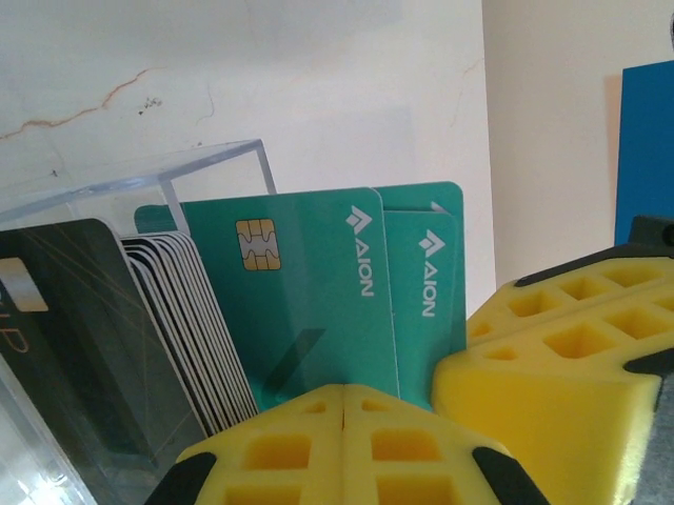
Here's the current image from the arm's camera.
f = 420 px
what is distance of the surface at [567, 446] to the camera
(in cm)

~7.6 cm

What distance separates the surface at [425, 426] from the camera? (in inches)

~2.8 in

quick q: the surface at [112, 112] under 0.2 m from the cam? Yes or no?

yes

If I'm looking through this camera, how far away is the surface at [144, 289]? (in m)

~0.066 m

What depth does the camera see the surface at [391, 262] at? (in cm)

~8.1 cm

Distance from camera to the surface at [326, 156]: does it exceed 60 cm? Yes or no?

no

